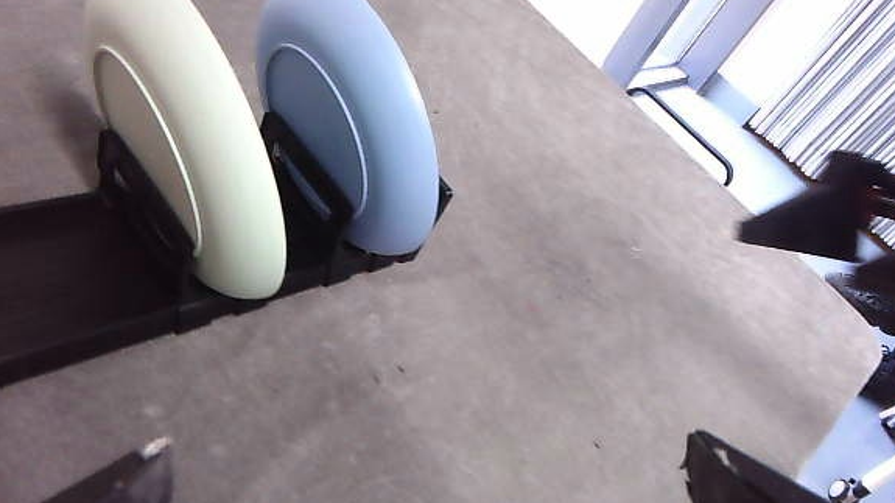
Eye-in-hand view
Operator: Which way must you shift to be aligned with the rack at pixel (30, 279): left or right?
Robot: That's left.
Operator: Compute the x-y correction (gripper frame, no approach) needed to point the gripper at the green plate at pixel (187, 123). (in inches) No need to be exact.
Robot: You'd move 5 inches to the left and 1 inch up.
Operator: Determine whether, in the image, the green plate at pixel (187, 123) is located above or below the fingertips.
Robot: The green plate at pixel (187, 123) appears above the fingertips in the image.
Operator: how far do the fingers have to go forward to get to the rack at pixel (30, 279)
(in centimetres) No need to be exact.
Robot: 30 centimetres along the approach axis.
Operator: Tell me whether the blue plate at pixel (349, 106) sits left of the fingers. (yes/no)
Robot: yes
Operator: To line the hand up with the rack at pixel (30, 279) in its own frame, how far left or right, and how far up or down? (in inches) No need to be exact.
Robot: To line the gripper up with the rack at pixel (30, 279) in its own frame, it should move 10 inches to the left and 3 inches down.
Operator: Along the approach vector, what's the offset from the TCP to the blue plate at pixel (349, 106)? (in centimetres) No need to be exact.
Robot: Around 32 centimetres to go.
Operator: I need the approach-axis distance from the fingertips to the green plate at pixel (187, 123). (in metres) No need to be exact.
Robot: Still 0.23 metres.
